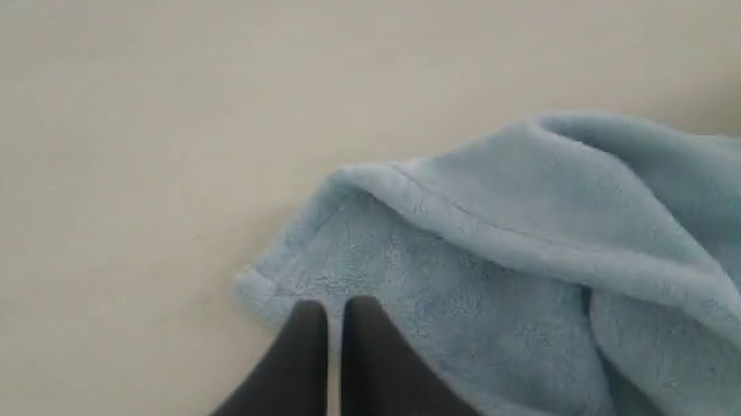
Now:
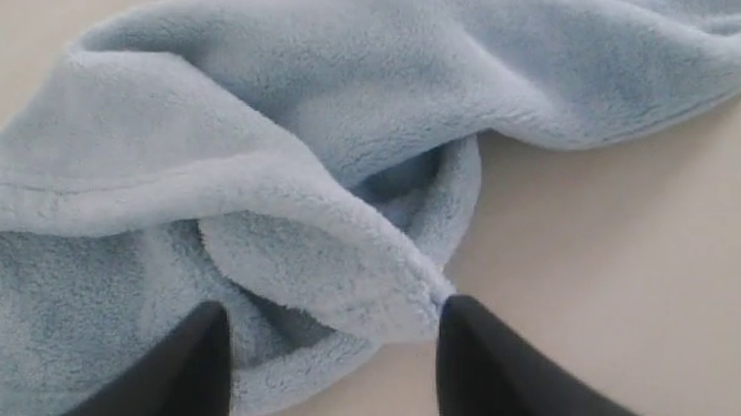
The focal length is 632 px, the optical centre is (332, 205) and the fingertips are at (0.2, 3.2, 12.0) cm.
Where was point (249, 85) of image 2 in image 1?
[682, 208]
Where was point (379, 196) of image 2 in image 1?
out of view
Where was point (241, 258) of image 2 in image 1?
[627, 339]
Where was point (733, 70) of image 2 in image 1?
out of view
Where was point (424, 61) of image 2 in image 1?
out of view
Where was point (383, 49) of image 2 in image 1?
out of view
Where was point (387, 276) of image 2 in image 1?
out of view
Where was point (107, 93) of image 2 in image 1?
[556, 167]
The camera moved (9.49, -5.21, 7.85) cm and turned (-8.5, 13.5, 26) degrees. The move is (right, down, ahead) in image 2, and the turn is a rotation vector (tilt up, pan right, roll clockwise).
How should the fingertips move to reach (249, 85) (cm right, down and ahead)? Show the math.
In image 1: (682, 208)
Lens distortion: small
Corrected for the turn = (682, 208) rotated by (8.5, -13.5, -26) degrees = (466, 8)
Parallax in x = 466 - 249 = 217 px
Pixels from centre = 466 - 332 = 134 px
Depth = (focal length · move right - pixels from centre · move ahead) / parallax = (632 · 9.49 - 134 · 7.85) / 217 = (5997.68 - 1051.9) / 217 = 4945.78 / 217 = 22.8 cm
Right of the camera = (x - centre x) · depth / focal length = (249 - 332) · 22.8 / 632 = -3.0 cm
Down from the camera = (y - centre y) · depth / focal length = (85 - 205) · 22.8 / 632 = -4.3 cm
From the fingertips = (right, down, depth) - fingertips = (-3.0, -4.3, 22.8) - (0.2, 3.2, 12.0) = (-3.2, -7.5, 10.8) cm
Is that point where the fingertips would close? no
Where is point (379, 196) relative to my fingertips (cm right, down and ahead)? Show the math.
In image 1: out of view, so can't triangulate
Depth ≈ 24.0 cm
Right of the camera = (x - centre x) · depth / focal length = (379 - 332) · 24.0 / 632 = 1.8 cm
Down from the camera = (y - centre y) · depth / focal length = (196 - 205) · 24.0 / 632 = -0.3 cm
From the fingertips = (right, down, depth) - fingertips = (1.8, -0.3, 24.0) - (0.2, 3.2, 12.0) = (1.6, -3.5, 12.0) cm
Is that point where the fingertips would close? no
